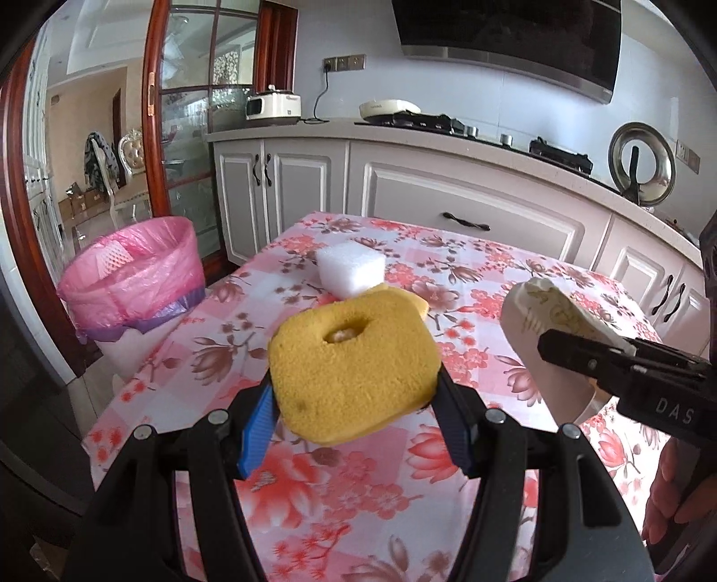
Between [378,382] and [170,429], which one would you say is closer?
[378,382]

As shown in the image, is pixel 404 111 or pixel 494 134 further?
pixel 494 134

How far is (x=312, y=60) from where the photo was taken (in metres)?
1.111

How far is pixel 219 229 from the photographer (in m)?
1.434

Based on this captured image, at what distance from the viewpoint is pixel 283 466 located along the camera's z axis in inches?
6.72

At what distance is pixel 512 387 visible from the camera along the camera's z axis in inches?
9.26

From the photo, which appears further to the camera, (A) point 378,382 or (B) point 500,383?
(B) point 500,383

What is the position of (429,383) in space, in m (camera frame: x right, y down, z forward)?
(0.027, 0.033, 0.097)

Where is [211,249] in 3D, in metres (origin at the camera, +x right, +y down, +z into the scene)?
(-0.868, -0.265, 1.457)

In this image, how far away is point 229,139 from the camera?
93.0 centimetres

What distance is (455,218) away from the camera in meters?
0.655

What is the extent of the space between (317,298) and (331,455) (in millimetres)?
199

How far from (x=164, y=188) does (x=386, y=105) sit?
1.054 m

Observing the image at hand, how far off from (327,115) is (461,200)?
104.8cm

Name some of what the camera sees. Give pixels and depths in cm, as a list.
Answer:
- pink-lined trash bin (134, 278): 23.0 cm
- floral worktop (493, 286): 38.8 cm
- white foam block (352, 268): 30.8 cm
- yellow sponge (353, 371): 9.6 cm

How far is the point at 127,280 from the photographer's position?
0.738 ft

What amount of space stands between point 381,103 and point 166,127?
39.44 inches

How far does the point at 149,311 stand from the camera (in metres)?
0.255
